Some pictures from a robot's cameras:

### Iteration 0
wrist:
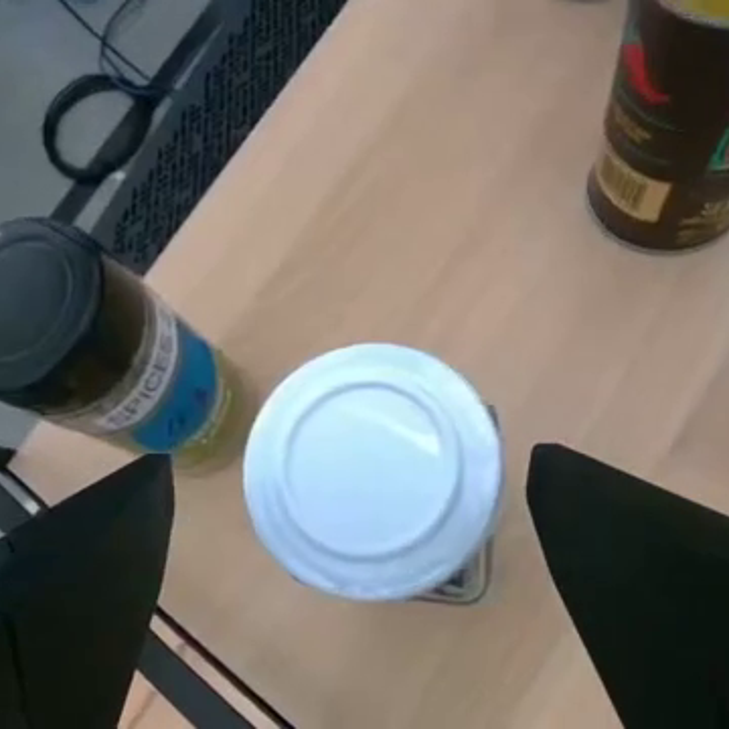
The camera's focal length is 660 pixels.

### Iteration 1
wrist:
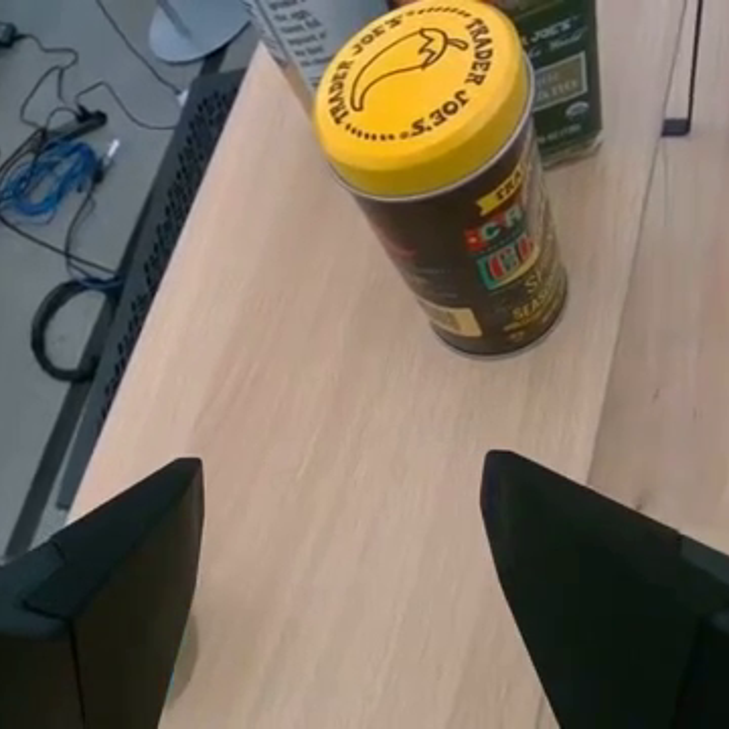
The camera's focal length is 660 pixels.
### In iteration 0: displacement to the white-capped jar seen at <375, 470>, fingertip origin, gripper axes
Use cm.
right 0.4 / up 0.1 / forward 0.4

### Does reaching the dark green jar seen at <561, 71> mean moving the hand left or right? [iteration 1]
right

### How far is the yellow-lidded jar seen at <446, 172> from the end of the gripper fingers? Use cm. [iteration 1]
7.3

